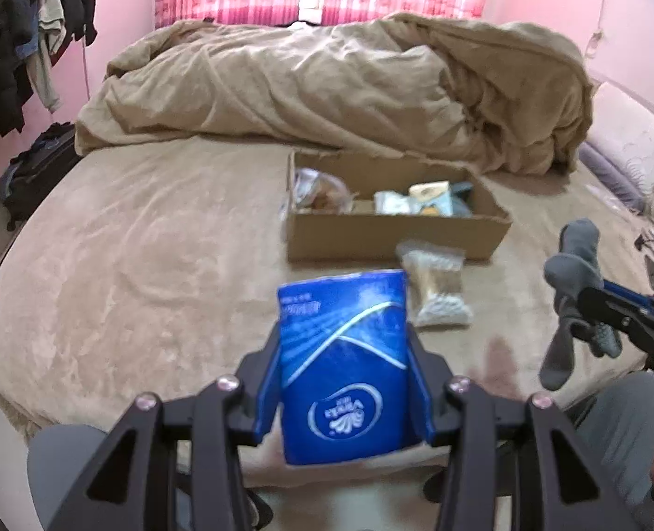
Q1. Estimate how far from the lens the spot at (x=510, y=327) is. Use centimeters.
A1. 27.0 cm

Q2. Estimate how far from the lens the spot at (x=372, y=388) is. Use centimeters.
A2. 9.4 cm

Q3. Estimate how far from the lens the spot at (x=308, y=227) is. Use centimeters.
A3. 25.5 cm

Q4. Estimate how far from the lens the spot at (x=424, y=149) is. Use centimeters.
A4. 47.7 cm

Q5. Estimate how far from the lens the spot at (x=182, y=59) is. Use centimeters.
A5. 40.8 cm

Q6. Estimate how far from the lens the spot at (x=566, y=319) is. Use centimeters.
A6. 12.7 cm

